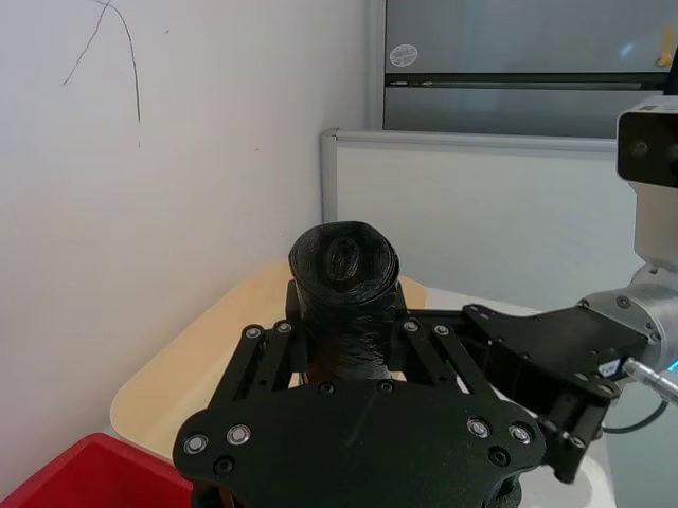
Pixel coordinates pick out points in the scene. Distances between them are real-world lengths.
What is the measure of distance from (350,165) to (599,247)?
464mm

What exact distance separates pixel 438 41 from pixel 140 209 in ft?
2.421

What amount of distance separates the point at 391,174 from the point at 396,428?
28.56 inches

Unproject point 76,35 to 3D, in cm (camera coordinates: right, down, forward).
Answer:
(-23.3, -19.9, 36.7)

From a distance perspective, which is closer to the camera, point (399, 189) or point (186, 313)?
point (186, 313)

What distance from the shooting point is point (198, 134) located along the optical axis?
1.716ft

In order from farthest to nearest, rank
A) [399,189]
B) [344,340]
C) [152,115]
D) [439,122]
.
[439,122]
[399,189]
[152,115]
[344,340]

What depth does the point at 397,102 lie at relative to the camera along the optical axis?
0.978 metres

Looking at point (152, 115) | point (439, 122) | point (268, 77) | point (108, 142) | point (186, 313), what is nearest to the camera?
point (108, 142)

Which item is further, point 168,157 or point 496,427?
point 168,157

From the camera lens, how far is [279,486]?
87 mm

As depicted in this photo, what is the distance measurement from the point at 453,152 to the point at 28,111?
604mm

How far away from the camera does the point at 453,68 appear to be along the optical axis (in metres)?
0.903

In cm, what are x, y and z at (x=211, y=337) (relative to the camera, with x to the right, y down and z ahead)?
(-16.0, 9.8, 52.0)

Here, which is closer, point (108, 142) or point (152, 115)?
point (108, 142)

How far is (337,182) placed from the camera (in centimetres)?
84.6

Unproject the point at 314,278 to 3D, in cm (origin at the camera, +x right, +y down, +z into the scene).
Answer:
(-0.9, 0.7, 15.0)

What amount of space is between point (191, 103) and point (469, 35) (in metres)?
0.642

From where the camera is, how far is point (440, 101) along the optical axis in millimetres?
941

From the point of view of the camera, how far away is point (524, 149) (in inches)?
26.83

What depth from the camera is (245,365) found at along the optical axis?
0.137m

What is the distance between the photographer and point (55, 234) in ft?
1.243

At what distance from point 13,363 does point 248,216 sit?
35.7 centimetres
